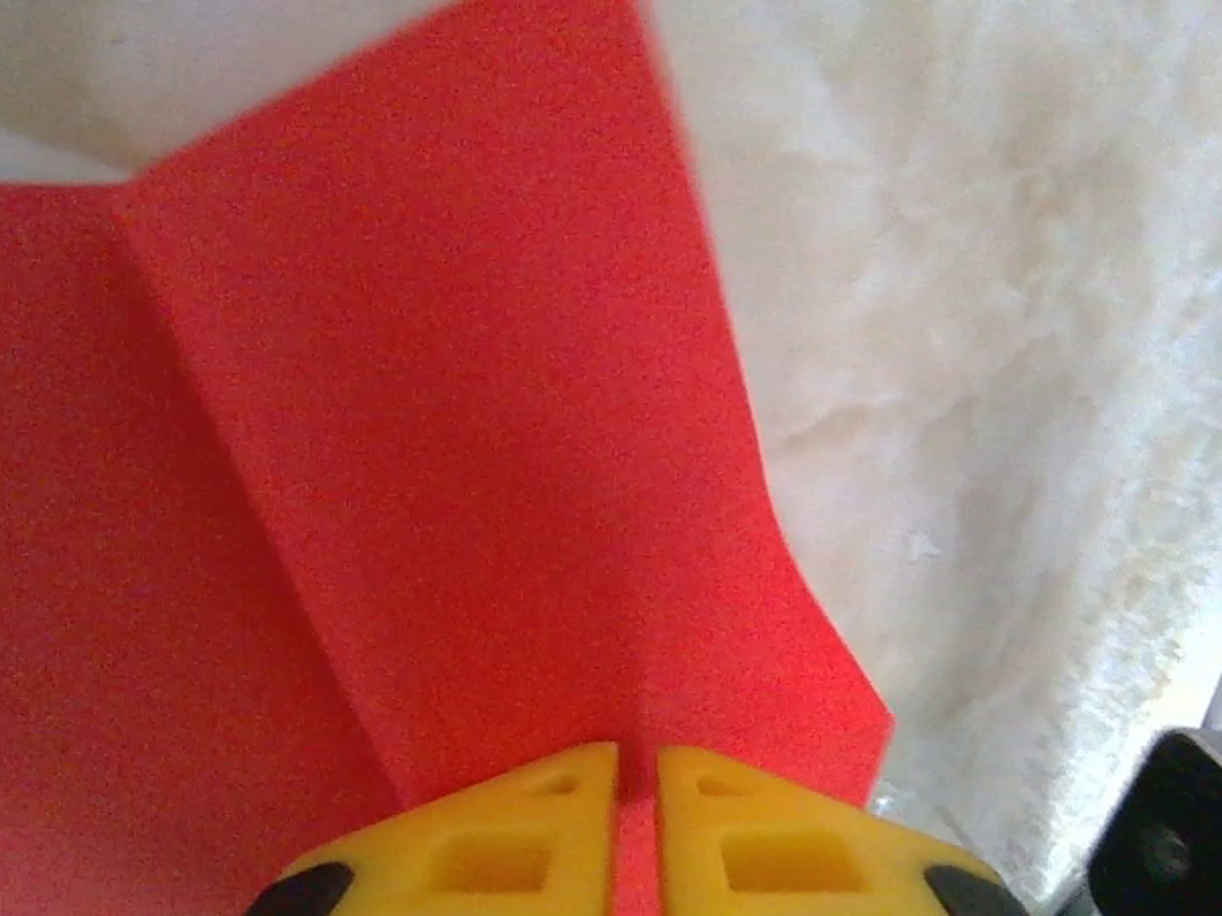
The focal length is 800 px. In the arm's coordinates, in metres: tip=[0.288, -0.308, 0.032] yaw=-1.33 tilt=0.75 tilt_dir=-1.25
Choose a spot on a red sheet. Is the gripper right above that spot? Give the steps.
Red sheet: at (442, 467)
Going straight down, the gripper lands at: (580, 739)
Gap right in the picture: about -0.014 m
Gap up in the picture: about 0.039 m
Picture right, in the arm's axes = (cos(yaw), sin(yaw)) = (cos(-1.33), sin(-1.33)) = (0.238, -0.971)
Picture up, in the arm's axes = (-sin(yaw), cos(yaw)) = (0.971, 0.238)
Move = gap right * picture right + gap up * picture up = -0.014 * (0.238, -0.971) + 0.039 * (0.971, 0.238) = (0.035, 0.023) m
Target = tip + move = (0.288, -0.308) + (0.035, 0.023) = (0.323, -0.285) m
Length of the move = sqrt(0.035^2 + 0.023^2) = 0.042 m
Lined up (within 0.02 m)? 0.042 >= 0.02, so no
